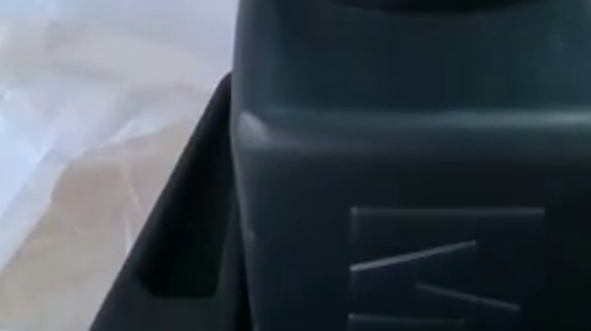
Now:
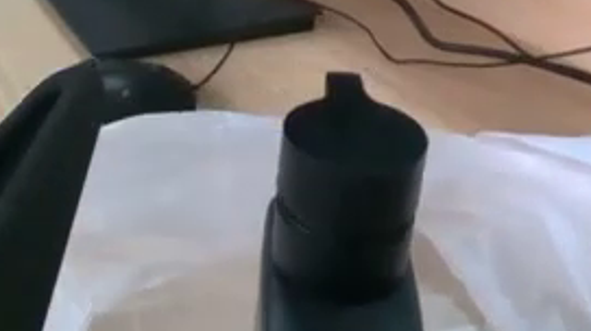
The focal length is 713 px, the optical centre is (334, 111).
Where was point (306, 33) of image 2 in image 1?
out of view
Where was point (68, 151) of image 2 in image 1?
on the gripper
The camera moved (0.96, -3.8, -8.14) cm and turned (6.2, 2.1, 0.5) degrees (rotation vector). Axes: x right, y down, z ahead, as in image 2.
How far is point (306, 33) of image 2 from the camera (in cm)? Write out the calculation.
Match in image 1: out of view, so can't triangulate
Depth: about 58.9 cm
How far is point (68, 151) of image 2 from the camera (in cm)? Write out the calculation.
Match in image 1: it moves with the camera, so can't triangulate
Depth: about 10.6 cm
